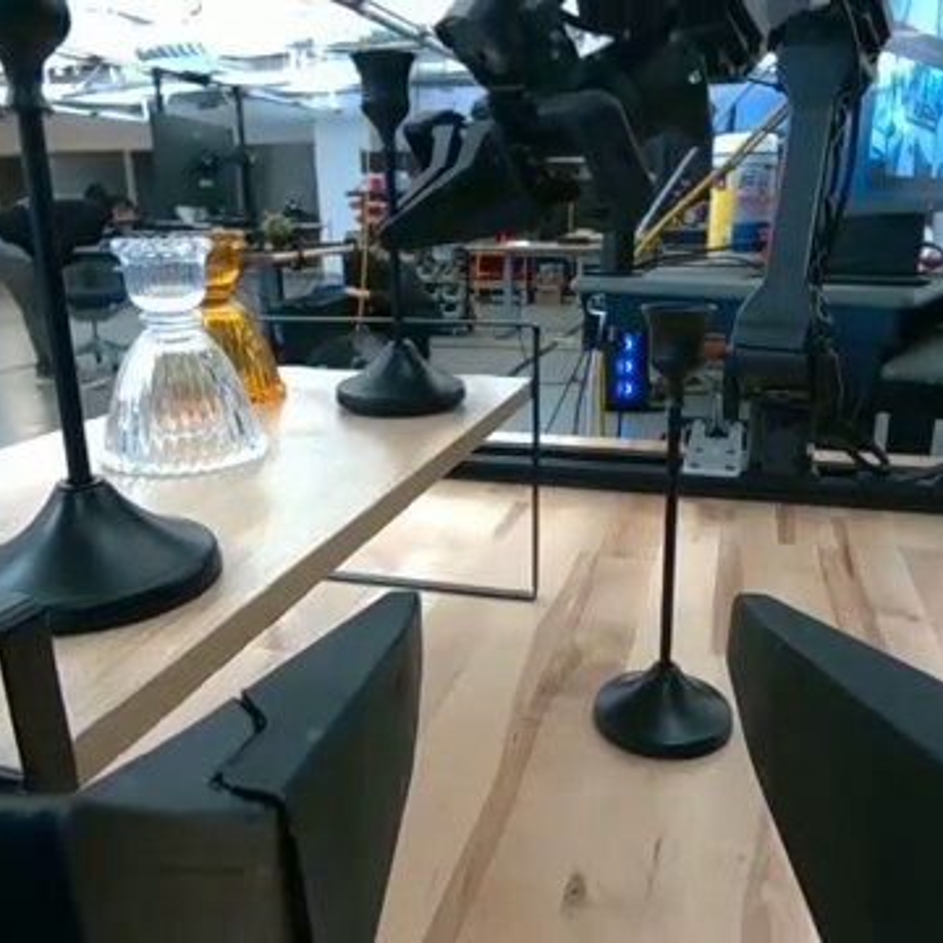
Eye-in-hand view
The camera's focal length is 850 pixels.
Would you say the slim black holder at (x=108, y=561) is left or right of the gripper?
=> Left!
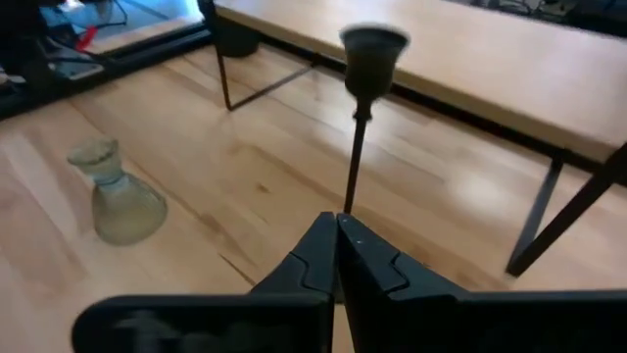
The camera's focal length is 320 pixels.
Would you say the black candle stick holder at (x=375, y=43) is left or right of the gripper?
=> Right!
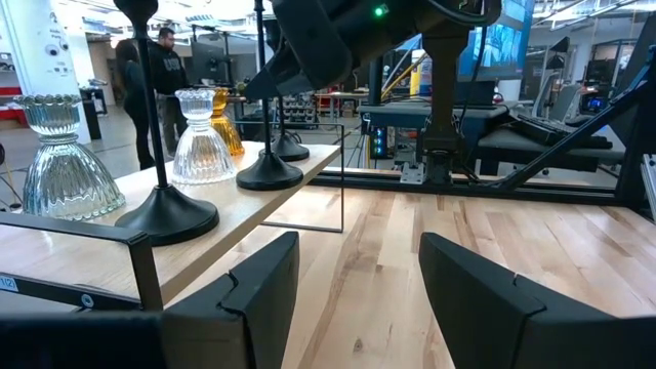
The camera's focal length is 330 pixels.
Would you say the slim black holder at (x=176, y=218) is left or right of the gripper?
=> Left!
